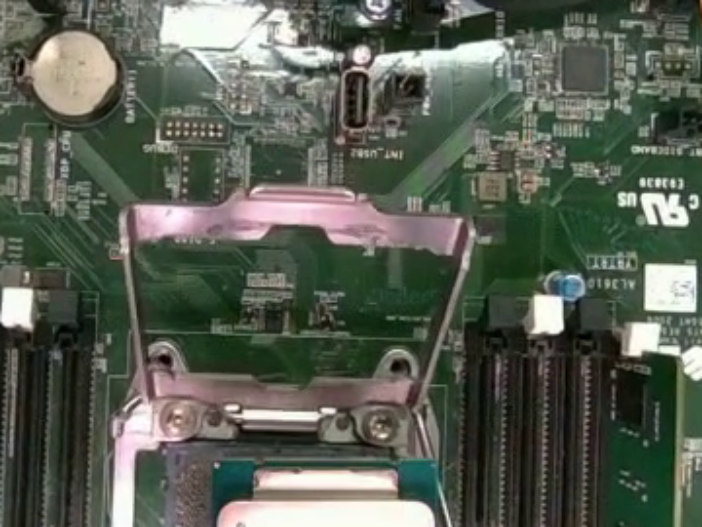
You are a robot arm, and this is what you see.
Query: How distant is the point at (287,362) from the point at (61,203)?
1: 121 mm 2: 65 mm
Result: 2: 65 mm
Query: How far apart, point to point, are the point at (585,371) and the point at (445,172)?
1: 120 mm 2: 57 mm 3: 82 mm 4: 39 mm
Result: 2: 57 mm
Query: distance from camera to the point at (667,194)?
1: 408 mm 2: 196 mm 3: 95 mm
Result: 2: 196 mm
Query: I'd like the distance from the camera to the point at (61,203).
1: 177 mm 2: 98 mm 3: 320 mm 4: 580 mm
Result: 1: 177 mm
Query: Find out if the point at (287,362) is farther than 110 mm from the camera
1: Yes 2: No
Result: 1: Yes
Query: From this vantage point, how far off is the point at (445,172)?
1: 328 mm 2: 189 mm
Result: 2: 189 mm
